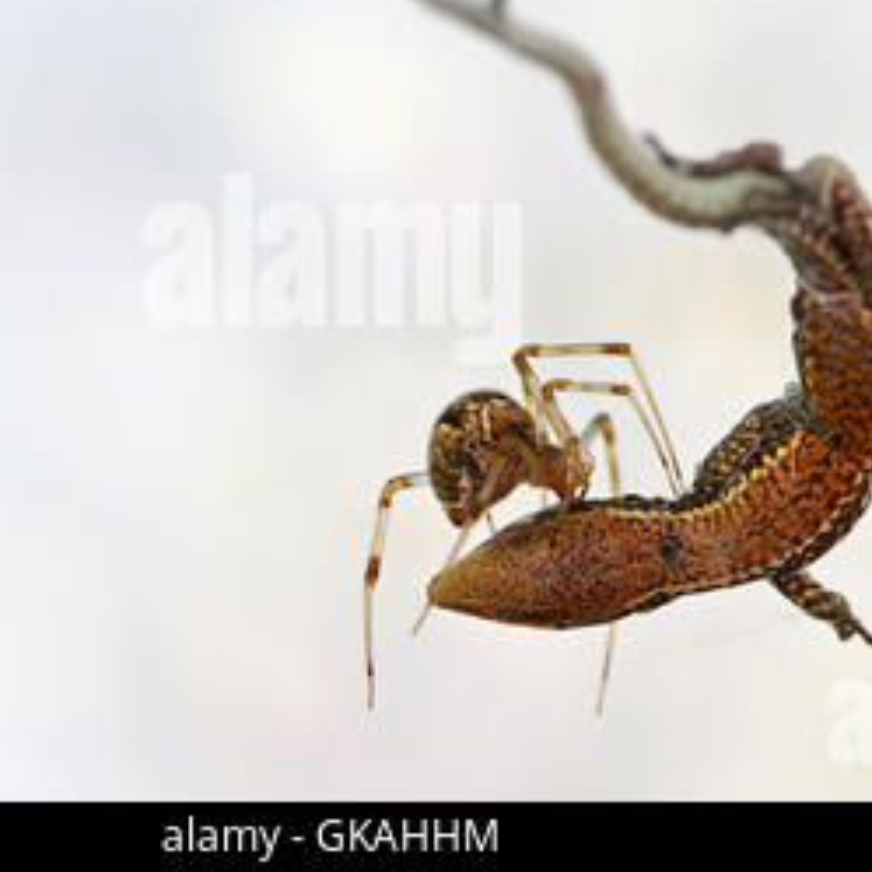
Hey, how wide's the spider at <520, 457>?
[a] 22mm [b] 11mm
b
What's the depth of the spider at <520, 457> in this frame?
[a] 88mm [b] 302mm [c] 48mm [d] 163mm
a
